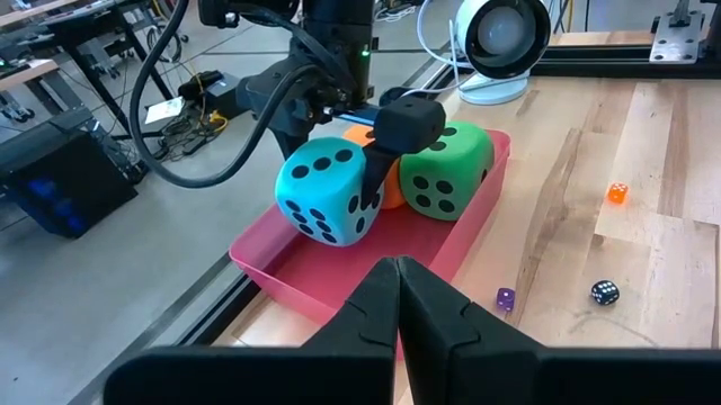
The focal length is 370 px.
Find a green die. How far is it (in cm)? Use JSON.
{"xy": [444, 172], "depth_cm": 34.9}
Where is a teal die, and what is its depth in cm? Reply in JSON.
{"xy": [319, 181], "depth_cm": 31.7}
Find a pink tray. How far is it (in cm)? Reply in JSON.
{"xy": [309, 273], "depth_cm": 38.3}
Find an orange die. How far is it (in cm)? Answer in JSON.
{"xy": [394, 200], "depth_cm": 40.5}
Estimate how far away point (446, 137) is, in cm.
36.7
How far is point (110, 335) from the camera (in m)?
1.552
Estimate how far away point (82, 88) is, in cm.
317.0
